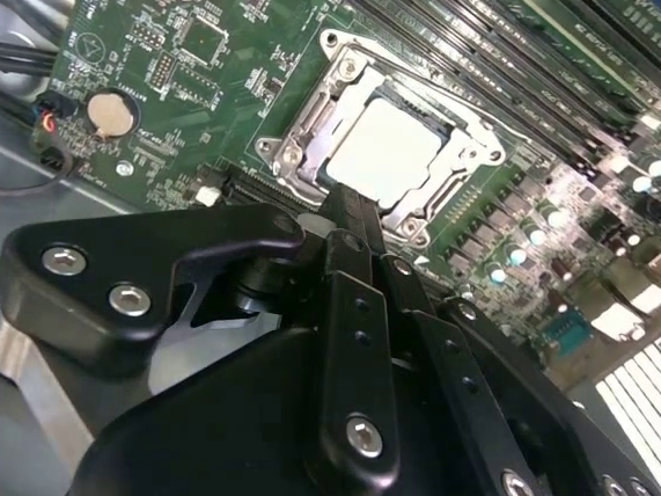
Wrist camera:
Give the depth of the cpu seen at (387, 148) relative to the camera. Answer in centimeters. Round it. 21 centimeters
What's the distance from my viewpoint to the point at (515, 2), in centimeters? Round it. 19 centimeters
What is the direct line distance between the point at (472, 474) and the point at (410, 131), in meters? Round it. 0.16 meters
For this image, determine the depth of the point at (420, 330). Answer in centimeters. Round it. 10 centimeters
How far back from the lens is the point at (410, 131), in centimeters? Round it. 21 centimeters
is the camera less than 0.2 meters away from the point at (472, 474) yes
